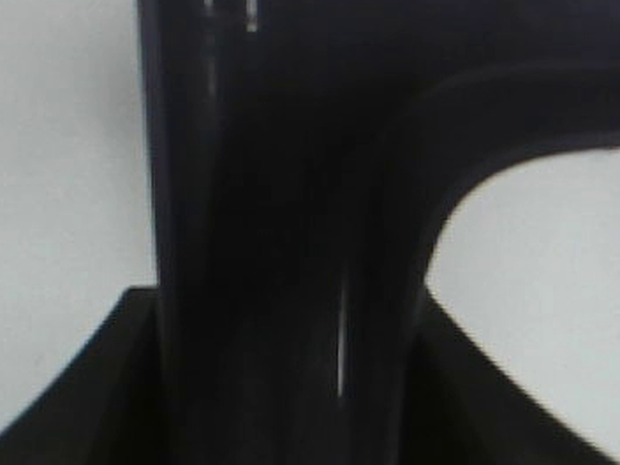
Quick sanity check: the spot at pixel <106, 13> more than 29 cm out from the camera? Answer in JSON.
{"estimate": false}
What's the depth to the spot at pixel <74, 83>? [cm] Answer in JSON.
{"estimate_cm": 18.1}
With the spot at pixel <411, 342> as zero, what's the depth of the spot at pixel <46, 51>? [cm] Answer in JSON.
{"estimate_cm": 7.5}
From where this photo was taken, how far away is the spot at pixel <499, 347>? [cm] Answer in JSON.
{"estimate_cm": 21.6}
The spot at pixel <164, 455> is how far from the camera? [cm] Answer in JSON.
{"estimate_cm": 11.6}
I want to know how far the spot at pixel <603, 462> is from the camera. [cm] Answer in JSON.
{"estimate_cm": 8.1}
